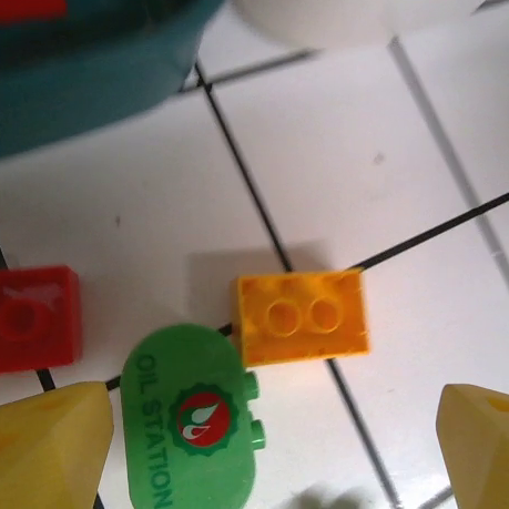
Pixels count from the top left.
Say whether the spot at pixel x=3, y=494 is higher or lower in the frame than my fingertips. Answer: lower
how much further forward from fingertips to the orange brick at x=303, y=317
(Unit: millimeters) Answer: 62 mm
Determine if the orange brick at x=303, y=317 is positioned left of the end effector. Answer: no
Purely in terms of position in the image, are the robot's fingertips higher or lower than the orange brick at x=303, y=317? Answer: lower
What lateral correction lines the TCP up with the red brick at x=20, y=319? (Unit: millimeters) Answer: left 80 mm
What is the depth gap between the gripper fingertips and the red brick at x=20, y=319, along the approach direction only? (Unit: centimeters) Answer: 4.3 cm
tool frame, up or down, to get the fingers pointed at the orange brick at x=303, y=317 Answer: down
